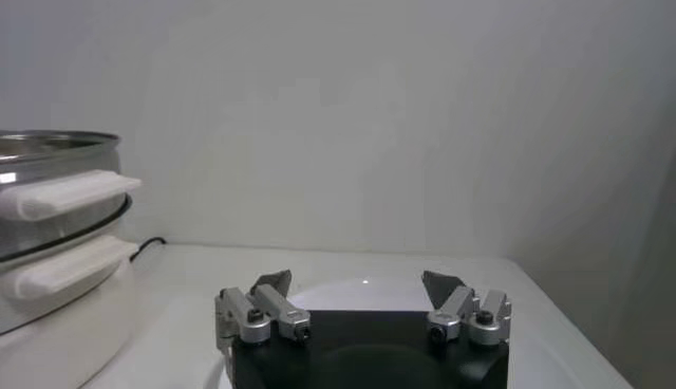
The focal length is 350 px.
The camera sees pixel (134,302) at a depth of 15.4 inches.
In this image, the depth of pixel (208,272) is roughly 21.1 inches.
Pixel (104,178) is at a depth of 11.6 inches.
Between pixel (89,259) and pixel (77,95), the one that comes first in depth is pixel (89,259).
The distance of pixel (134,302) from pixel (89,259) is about 5.3 inches.
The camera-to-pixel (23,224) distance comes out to 9.9 inches.
